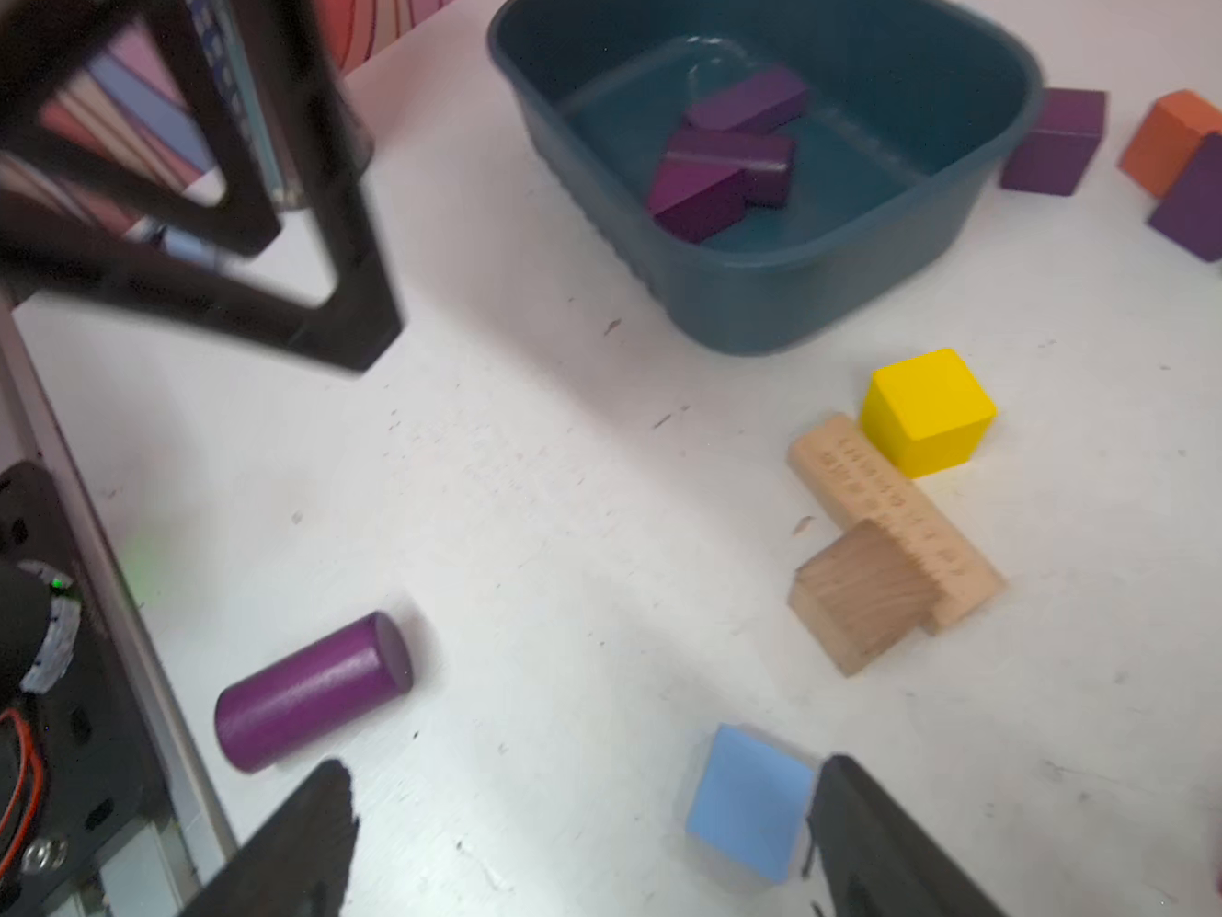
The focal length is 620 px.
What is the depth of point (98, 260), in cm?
8.5
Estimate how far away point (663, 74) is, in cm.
38.7
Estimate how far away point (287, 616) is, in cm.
26.0
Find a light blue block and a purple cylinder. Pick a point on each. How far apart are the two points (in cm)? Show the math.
Light blue block: at (755, 789), depth: about 18.3 cm
Purple cylinder: at (350, 670), depth: about 21.6 cm
Gap across the image: about 13.4 cm
Depth gap = 21.6 - 18.3 = 3.3 cm
Straight-line distance = sqrt(gap across the image^2 + depth gap^2) = sqrt(13.4^2 + 3.3^2) = 13.8 cm
